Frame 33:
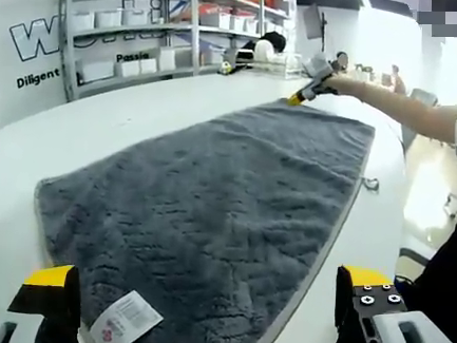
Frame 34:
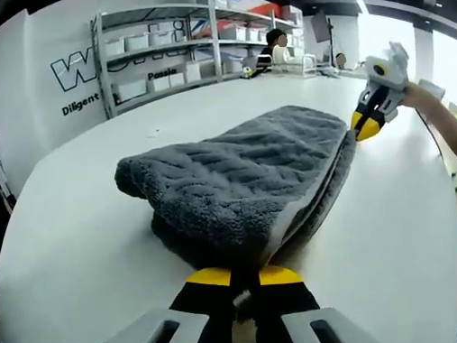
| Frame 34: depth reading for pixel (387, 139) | 27 centimetres |
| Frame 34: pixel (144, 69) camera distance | 225 centimetres |
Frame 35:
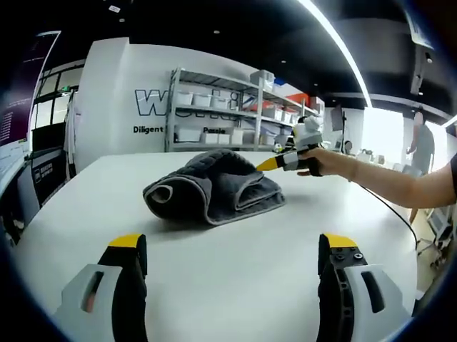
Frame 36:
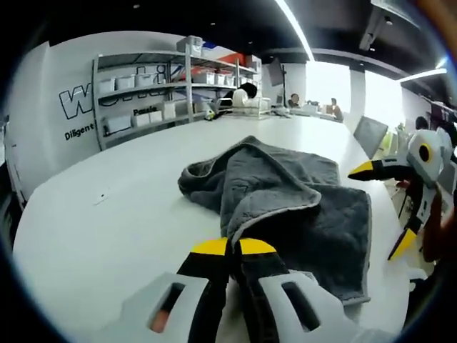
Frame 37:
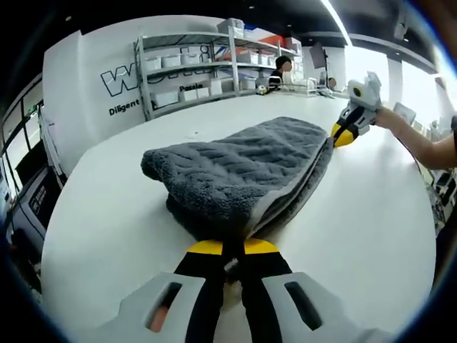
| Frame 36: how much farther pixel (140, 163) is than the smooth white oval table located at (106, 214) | 21 centimetres |
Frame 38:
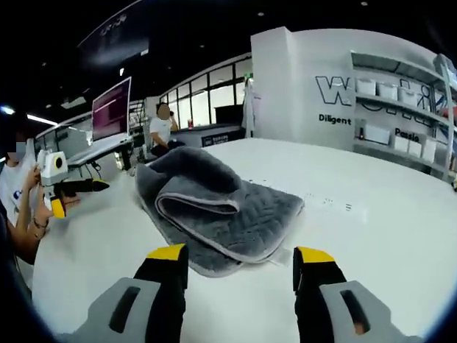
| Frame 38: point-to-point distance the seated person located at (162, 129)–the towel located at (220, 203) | 249 centimetres |
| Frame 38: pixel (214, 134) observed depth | 231 centimetres |
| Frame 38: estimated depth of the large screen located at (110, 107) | 46 centimetres |
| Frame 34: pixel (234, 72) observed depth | 290 centimetres |
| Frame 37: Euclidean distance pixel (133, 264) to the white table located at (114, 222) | 9 centimetres |
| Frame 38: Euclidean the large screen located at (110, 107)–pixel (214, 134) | 189 centimetres |
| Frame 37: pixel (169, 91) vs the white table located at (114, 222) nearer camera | the white table located at (114, 222) |
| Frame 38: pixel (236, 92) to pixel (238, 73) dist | 48 centimetres |
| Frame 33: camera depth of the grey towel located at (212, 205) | 23 centimetres |
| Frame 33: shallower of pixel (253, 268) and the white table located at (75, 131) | pixel (253, 268) |
